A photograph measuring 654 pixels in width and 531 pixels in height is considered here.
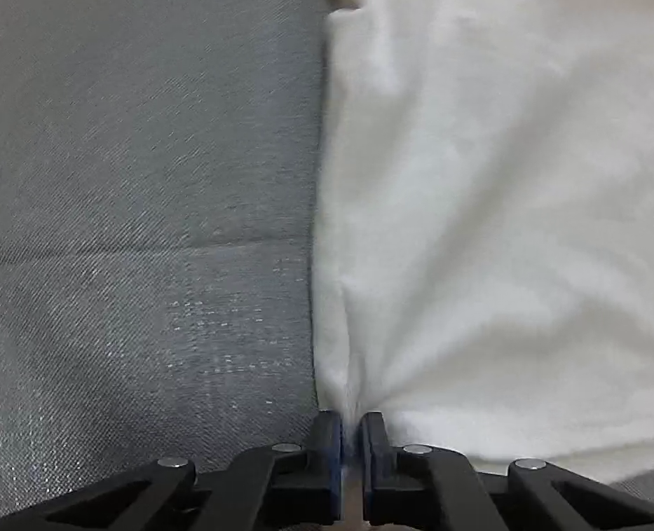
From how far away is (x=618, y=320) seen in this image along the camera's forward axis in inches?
7.45

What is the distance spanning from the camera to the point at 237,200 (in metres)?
0.185

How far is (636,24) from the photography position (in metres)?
0.259

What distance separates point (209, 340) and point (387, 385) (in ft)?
0.199

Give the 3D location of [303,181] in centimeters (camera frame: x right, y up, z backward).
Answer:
(-0.9, 3.1, -19.1)

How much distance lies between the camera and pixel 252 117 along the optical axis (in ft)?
0.639

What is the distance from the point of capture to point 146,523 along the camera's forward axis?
72 mm

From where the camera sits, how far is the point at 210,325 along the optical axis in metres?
0.172

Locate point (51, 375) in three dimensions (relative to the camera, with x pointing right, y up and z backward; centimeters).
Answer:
(-9.4, -3.6, -15.7)

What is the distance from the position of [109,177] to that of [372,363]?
11.4 cm

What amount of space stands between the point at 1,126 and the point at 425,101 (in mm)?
170

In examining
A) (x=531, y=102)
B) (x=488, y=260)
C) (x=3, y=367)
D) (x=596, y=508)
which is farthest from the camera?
(x=531, y=102)

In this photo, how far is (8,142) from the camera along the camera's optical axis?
17.3cm

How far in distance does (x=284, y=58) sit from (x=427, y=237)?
95mm

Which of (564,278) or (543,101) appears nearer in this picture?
(564,278)

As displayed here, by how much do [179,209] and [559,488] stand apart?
14.8cm

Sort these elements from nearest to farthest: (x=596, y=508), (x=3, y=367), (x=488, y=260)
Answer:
(x=596, y=508)
(x=3, y=367)
(x=488, y=260)

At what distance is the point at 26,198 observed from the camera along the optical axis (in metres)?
0.170

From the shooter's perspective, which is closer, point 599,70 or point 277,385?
point 277,385

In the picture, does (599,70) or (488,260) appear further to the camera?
(599,70)

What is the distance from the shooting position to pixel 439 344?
0.172 m

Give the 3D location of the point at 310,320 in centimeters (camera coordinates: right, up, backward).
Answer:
(-0.6, -1.9, -17.9)

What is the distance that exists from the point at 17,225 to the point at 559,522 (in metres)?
0.187
